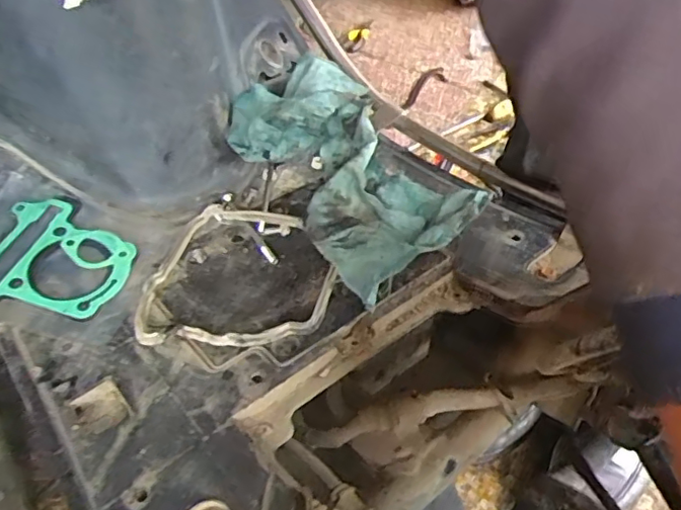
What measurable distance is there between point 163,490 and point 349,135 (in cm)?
35.4

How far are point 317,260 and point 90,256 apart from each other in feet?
0.587

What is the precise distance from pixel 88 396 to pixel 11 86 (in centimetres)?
26.0

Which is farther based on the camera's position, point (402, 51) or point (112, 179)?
point (402, 51)

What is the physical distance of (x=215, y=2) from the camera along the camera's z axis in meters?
0.590

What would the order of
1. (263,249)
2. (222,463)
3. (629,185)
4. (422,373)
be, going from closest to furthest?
(629,185) < (222,463) < (263,249) < (422,373)

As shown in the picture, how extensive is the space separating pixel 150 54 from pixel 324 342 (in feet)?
0.885

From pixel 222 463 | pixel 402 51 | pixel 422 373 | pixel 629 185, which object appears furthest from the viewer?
pixel 402 51

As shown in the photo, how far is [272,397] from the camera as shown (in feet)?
1.276

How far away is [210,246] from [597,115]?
37.7 cm

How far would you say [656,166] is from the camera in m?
0.182

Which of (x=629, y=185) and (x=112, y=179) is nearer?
(x=629, y=185)

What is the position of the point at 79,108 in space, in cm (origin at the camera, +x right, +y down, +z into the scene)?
(-20.3, -11.5, 49.2)

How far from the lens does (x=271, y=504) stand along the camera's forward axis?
0.319m

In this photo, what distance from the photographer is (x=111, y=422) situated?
1.328 ft

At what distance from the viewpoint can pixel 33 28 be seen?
1.490 feet

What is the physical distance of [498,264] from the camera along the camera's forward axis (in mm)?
456

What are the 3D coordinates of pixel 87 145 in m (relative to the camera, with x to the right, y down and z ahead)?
(-0.204, -0.089, 0.510)

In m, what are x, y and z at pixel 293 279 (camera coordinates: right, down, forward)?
(-0.036, 0.019, 0.471)

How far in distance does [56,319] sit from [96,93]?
0.176 meters

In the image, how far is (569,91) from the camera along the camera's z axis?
20.0cm

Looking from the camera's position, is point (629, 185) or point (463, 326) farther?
point (463, 326)

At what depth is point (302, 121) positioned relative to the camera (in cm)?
55.0
